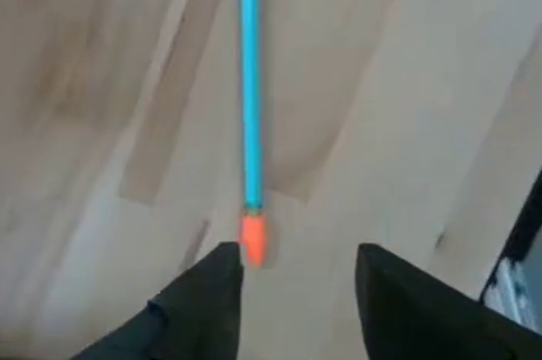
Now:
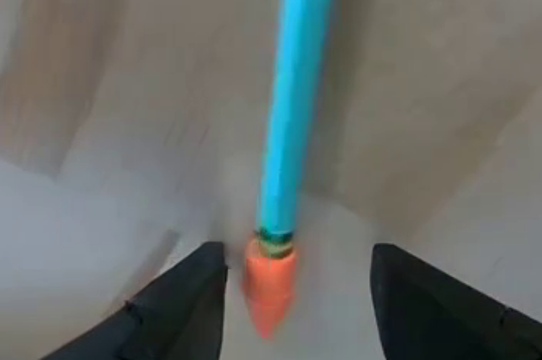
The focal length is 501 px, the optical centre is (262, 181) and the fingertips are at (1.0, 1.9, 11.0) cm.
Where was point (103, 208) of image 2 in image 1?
[173, 216]
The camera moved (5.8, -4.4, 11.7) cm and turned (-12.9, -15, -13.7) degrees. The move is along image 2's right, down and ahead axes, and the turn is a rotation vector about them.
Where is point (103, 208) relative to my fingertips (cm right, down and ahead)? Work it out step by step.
Same point in image 1: (173, 216)
Lens distortion: small
Corrected for the turn = (173, 216) rotated by (12.9, 15, 13.7) degrees = (312, 97)
Parallax in x = 312 − 103 = 209 px
Pixels from centre = 312 − 262 = 50 px
Depth = (focal length × move right − pixels from centre × move ahead) / parallax = (501 × 5.8 − 50 × 11.7) / 209 = (2905.8 − 585) / 209 = 2320.8 / 209 = 11.1 cm
Right of the camera = (x − centre x) × depth / focal length = (103 − 262) × 11.1 / 501 = -3.5 cm
Down from the camera = (y − centre y) × depth / focal length = (208 − 181) × 11.1 / 501 = 0.6 cm
From the fingertips = (right, down, depth) − fingertips = (-3.5, 0.6, 11.1) − (1.0, 1.9, 11.0) = (-4.5, -1.3, 0.1) cm
Between the fingers? maybe
